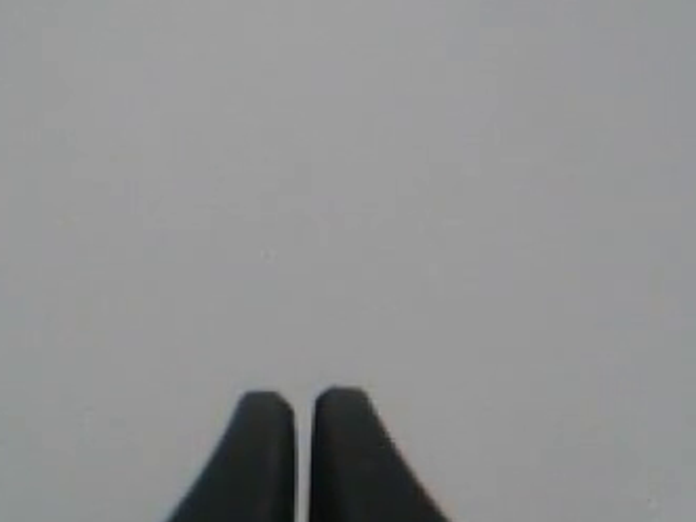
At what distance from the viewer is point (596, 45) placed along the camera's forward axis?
0.602 metres

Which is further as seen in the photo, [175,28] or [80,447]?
[80,447]

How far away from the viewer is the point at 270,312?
0.655m

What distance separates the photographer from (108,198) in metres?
0.645

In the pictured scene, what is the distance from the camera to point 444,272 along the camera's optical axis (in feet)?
2.103

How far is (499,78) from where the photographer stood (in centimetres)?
61.2

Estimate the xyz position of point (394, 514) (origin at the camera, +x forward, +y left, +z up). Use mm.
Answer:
(91, -4, -22)

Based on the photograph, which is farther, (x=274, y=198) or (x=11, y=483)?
(x=11, y=483)

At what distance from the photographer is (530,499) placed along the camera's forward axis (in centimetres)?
66.4

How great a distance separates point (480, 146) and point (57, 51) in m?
0.266

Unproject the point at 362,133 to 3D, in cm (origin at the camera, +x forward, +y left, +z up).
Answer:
(62.5, -0.9, 7.7)

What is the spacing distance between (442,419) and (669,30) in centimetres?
27.0

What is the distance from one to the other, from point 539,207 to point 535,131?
46 millimetres

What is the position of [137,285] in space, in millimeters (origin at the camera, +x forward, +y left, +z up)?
(656, 134, -15)

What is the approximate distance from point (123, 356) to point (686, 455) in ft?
1.159

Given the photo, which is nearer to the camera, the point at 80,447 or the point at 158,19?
the point at 158,19

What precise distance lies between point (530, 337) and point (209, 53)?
0.860ft

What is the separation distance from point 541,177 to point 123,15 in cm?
27.2

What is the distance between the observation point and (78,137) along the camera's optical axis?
63.8 cm

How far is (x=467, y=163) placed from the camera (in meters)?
0.626

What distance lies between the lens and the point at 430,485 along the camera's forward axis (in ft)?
2.188
